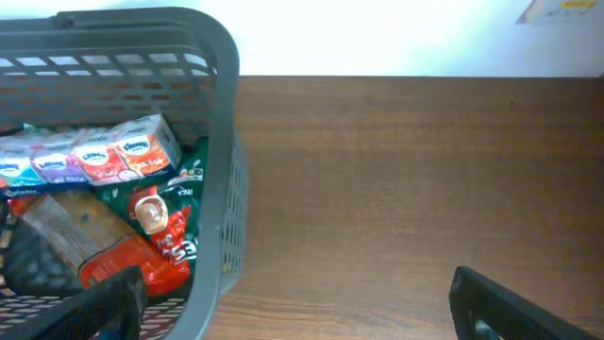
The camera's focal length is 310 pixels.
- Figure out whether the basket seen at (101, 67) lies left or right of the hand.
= left
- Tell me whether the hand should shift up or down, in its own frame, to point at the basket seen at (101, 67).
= up
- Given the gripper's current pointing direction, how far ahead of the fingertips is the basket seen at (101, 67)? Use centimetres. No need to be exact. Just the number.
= 28
